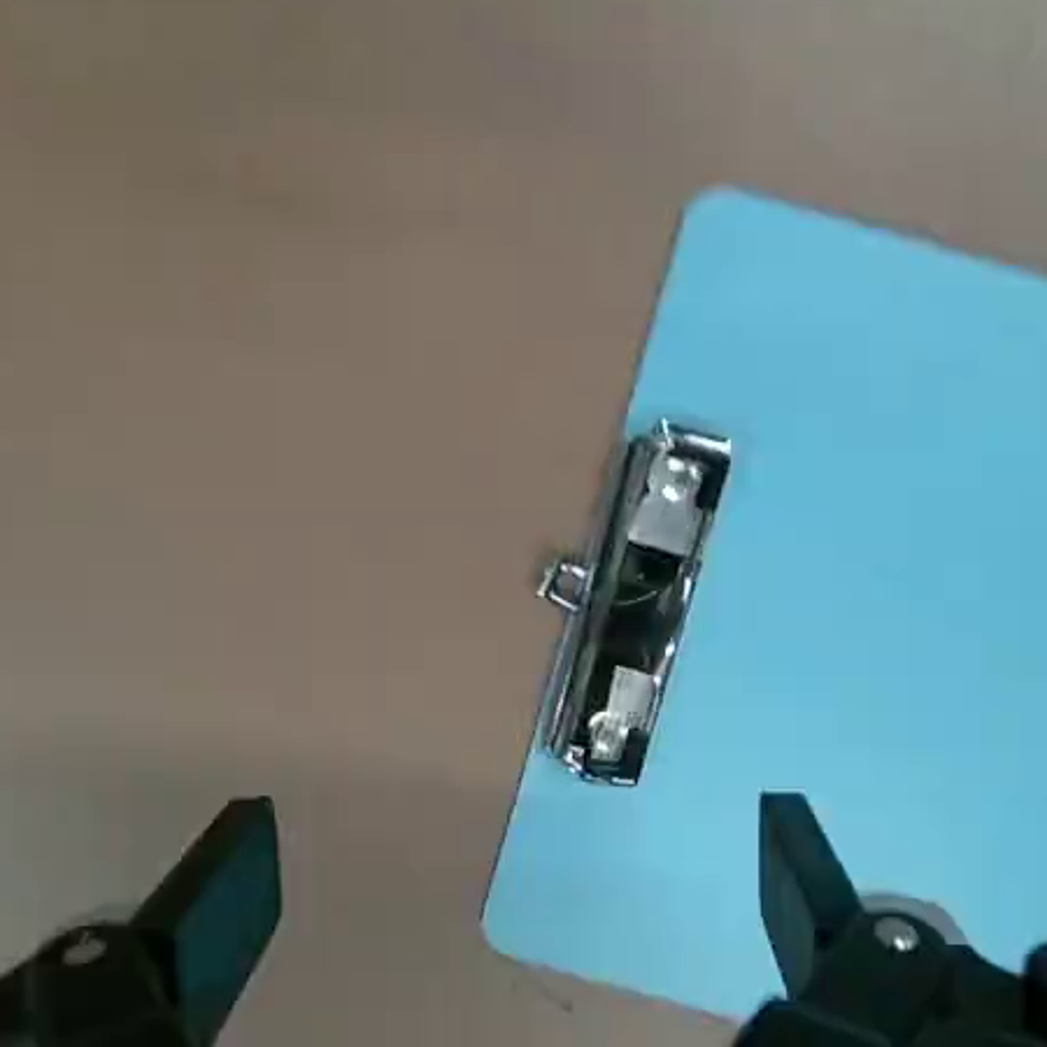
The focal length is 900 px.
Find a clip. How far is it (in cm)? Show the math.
Pixel: (631, 603)
Edge pixels: (566, 767), (666, 423)
Span in pixels = sqrt((666 - 566)**2 + (767 - 423)**2) = 358 px
Actual span ~ 9.6 cm
Depth = focal length * actual span / span in pixels = 900 * 9.6 / 358 = 24.1 cm
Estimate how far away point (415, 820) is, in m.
0.25
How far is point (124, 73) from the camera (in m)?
0.23
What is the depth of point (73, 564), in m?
0.25
